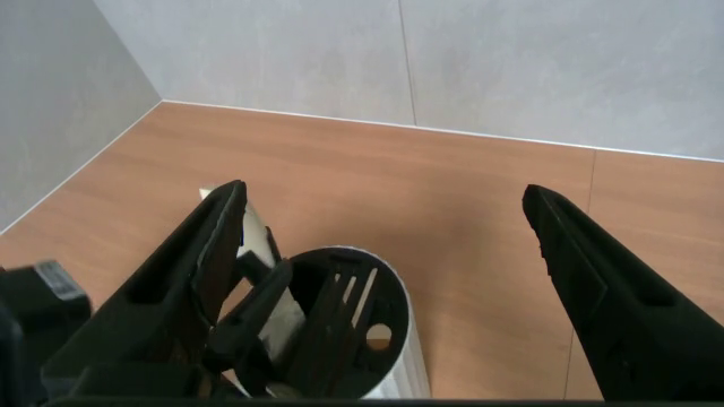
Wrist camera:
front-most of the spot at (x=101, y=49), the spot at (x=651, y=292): the spot at (x=651, y=292)
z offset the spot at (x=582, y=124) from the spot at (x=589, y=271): 45.4 centimeters
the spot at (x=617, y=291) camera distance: 7.8 centimeters
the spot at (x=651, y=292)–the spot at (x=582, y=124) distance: 54.8 centimeters
